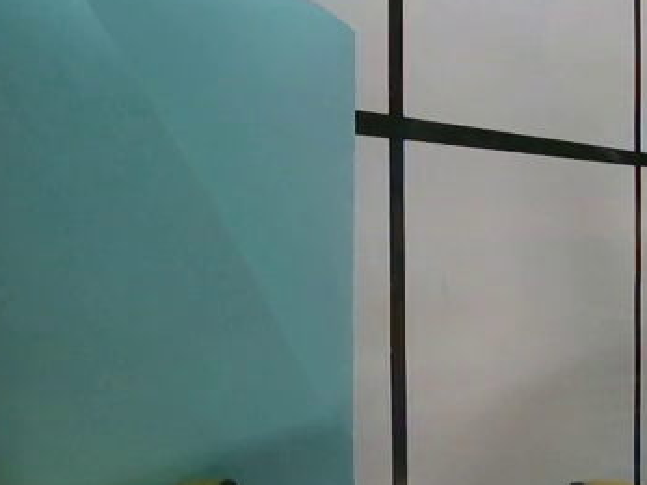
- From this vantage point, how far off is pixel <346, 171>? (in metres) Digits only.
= 0.119
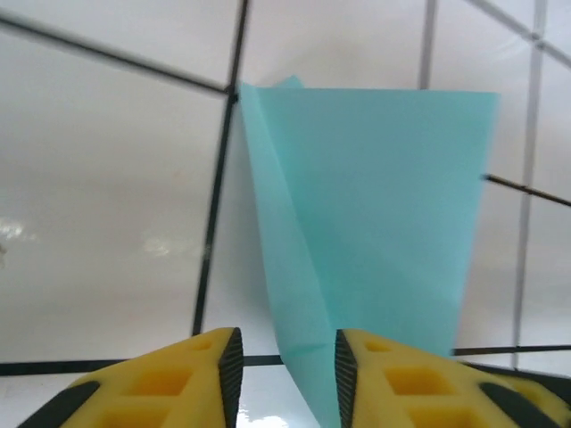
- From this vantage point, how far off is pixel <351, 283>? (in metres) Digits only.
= 0.159
